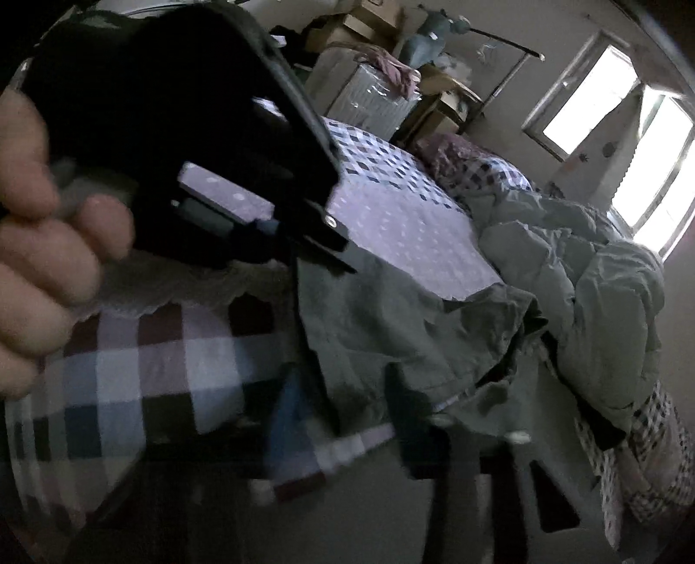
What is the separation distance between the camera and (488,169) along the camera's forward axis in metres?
0.622

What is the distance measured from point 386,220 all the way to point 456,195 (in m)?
0.476

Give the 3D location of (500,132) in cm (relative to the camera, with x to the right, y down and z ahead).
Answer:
(82.1, -88.4, 99.9)

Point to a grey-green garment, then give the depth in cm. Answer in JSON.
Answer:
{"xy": [391, 329], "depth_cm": 16.2}

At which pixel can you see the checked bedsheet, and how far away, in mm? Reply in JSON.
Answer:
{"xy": [130, 369], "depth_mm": 88}

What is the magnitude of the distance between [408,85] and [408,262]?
1004 mm

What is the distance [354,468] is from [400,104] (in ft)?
4.057

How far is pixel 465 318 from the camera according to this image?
0.218m

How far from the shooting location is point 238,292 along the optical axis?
136 mm

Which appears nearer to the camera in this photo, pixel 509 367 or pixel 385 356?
pixel 385 356

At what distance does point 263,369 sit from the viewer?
0.120 m

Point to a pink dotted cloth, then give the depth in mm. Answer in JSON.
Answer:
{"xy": [403, 229], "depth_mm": 348}

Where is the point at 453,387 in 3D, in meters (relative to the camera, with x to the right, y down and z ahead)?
(0.074, 0.057, 0.161)

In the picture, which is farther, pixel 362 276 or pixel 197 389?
pixel 362 276

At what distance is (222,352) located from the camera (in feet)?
0.376

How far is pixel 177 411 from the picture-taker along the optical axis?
0.090 metres

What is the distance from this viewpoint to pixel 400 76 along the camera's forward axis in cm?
77.3

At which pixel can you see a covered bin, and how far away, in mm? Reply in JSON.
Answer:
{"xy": [373, 90], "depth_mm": 802}

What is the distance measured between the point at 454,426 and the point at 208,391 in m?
0.098

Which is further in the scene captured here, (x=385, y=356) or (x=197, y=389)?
(x=385, y=356)

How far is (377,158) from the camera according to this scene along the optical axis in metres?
0.507

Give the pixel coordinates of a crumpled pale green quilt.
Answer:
[586, 269]
